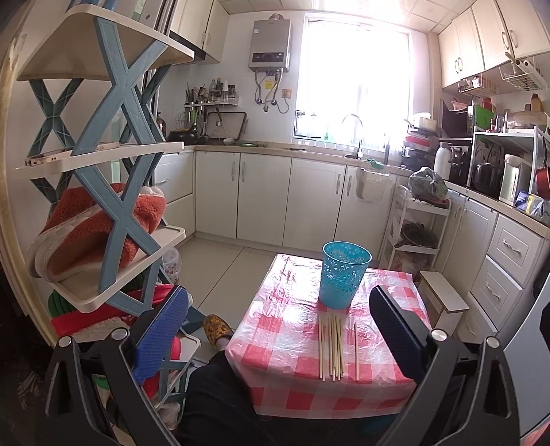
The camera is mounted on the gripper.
The distance from the camera to the chopsticks at (x=333, y=347) is 45 centimeters.
The spot at (x=266, y=149) lies at roughly 150 centimeters from the camera.
Looking at the checked tablecloth at (x=279, y=350) and the spot at (x=276, y=176), the one further back is the spot at (x=276, y=176).
Along the optical axis, the spot at (x=355, y=139) is offset behind the spot at (x=114, y=82) by 171 centimeters.
Measured point to point, the chopsticks at (x=333, y=347) and the checked tablecloth at (x=279, y=350) are 13 centimeters apart.
The spot at (x=227, y=214) has a depth from the camera of 172 centimeters.
From where the picture was taken, the spot at (x=353, y=224) is about 154 centimeters away.
The z-distance from the camera to the spot at (x=302, y=231) is 165 centimeters.
